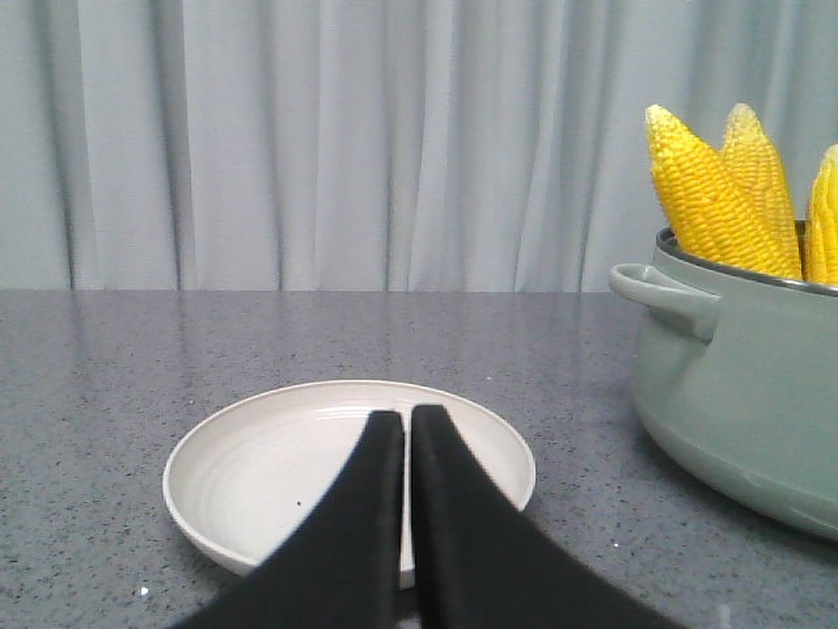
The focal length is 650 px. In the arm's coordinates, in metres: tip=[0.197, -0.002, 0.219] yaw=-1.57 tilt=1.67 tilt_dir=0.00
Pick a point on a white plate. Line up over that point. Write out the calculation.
White plate: at (262, 460)
Going straight down, the gripper lands: below the image
Offset right in the image ≈ -0.076 m
Offset up in the image ≈ 0.229 m
Image right, in the arm's axes = (cos(yaw), sin(yaw)) = (cos(-1.57), sin(-1.57)) = (0.001, -1.000)
Image up, in the arm's axes = (-sin(yaw), cos(yaw)) = (1.000, 0.001)
Move = offset right × image right + offset up × image up = -0.076 × (0.001, -1.000) + 0.229 × (1.000, 0.001) = (0.229, 0.076) m
Goal = tip + move = (0.197, -0.002) + (0.229, 0.076) = (0.426, 0.074) m
Distance to move = √(0.229² + 0.076²) = 0.241 m
Lined up to begin with (within 0.02 m)? 0.241 ≥ 0.02, so no
